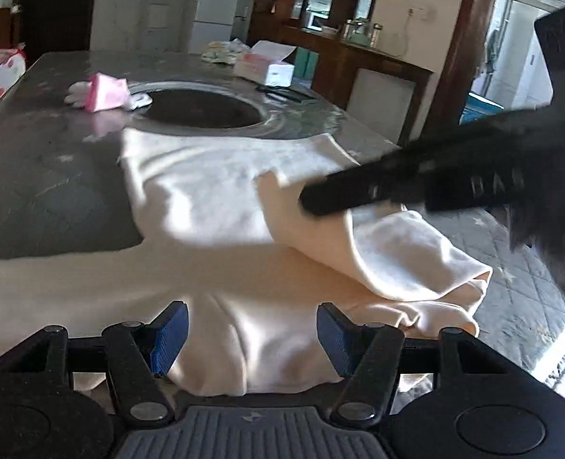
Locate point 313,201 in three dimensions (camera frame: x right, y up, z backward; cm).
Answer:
(1.4, 1.3, -15.8)

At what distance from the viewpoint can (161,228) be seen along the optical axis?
249mm

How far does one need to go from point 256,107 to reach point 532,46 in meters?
4.100

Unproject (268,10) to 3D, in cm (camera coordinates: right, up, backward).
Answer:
(-12.5, 274.4, -387.2)

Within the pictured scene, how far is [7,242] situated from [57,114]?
0.994 feet

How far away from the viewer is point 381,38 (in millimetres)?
2360

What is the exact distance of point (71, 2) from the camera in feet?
9.921

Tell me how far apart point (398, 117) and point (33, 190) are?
8.326ft

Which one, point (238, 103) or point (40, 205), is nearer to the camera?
point (40, 205)

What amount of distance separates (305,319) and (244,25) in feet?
15.340

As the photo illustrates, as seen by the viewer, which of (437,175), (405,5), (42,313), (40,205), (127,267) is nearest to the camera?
(437,175)

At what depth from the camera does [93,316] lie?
17.7 cm

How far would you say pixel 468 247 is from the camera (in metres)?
0.366

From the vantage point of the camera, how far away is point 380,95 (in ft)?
8.343

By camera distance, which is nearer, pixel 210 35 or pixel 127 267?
pixel 127 267

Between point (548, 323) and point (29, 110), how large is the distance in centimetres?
71.8

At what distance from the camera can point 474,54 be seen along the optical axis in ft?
6.347

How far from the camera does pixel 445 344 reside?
8.4cm

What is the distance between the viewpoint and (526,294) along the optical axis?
1.038 ft

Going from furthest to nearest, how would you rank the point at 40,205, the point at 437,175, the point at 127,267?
1. the point at 40,205
2. the point at 127,267
3. the point at 437,175

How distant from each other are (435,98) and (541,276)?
209.9 centimetres

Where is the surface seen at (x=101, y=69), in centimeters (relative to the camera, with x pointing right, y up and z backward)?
(-41.0, 37.0, -68.0)
